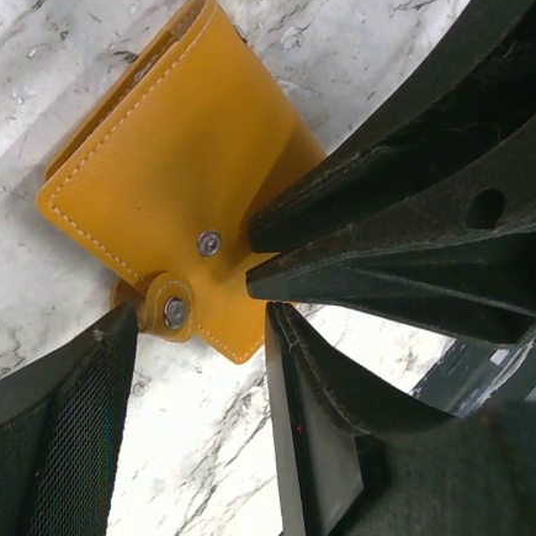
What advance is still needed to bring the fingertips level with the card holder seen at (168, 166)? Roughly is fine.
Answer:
0.03 m
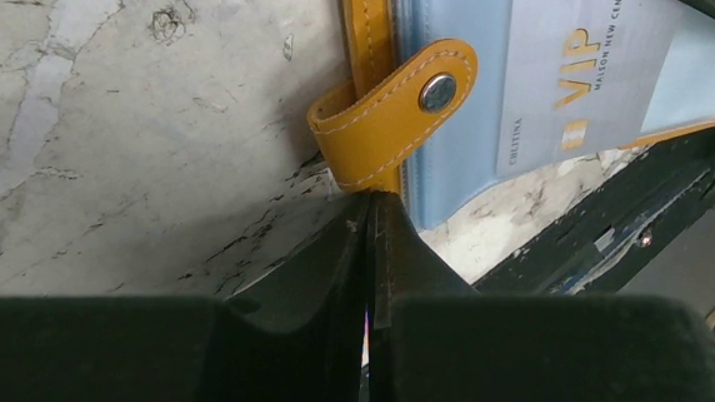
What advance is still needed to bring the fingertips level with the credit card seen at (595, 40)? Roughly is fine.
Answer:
0.04 m
